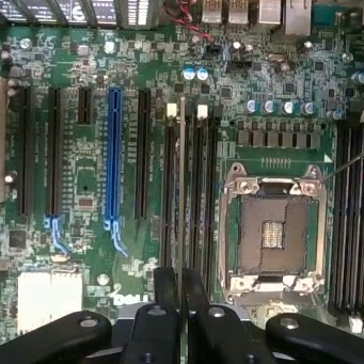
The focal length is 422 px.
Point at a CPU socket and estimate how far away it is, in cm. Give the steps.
Position in the image: (273, 232)
Opposite edges: (272, 176), (272, 290)
Apparent size = 290 - 176 = 114 px
Physical size ≈ 8.2 cm
Distance from the camera = focal length × physical size / apparent size = 422 × 8.2 / 114 = 30.4 cm
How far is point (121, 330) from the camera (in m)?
0.106
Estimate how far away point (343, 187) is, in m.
0.300
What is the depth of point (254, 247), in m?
0.301
